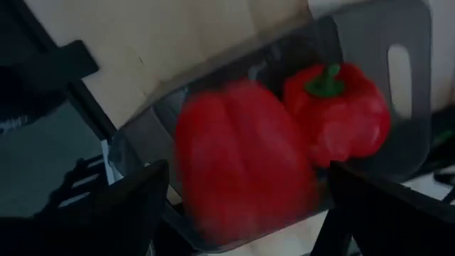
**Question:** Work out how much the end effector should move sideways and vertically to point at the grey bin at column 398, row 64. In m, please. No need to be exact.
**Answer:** 0.15 right and 0.04 up

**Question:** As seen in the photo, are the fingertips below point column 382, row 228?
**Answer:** no

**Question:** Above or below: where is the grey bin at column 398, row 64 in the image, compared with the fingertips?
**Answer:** above

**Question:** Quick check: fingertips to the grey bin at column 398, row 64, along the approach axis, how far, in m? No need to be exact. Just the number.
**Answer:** 0.13

